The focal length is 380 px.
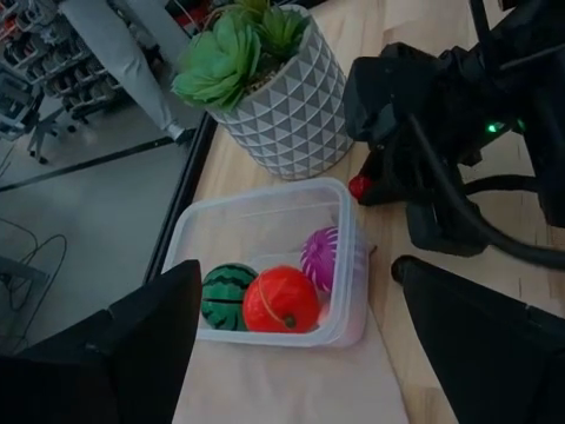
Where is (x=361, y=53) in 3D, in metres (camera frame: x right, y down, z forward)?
(0.099, -0.198, 0.480)

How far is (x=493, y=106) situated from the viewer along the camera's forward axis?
0.21 metres

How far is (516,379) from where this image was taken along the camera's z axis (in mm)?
66

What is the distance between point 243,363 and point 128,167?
2.54 metres

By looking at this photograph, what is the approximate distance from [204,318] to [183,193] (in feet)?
0.72

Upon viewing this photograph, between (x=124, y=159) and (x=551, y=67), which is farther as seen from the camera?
(x=124, y=159)

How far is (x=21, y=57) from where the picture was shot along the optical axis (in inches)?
110.40

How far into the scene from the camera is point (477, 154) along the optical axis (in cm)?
27.3

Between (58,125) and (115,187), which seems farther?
(58,125)

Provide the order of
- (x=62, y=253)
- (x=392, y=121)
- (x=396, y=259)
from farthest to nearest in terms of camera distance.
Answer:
(x=62, y=253) > (x=396, y=259) > (x=392, y=121)

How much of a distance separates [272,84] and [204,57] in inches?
3.00

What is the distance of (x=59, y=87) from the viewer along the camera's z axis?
3119 mm

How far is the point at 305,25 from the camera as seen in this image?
33.4 centimetres

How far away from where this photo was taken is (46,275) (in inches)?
99.09

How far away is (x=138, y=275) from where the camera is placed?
1.98 m

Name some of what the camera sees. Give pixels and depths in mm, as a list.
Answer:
- green striped ball (230, 298): 319 mm
- red-orange ball (280, 299): 283 mm

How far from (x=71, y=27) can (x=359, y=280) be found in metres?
3.05

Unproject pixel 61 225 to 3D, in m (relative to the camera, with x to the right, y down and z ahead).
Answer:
(-1.634, 0.100, 2.757)
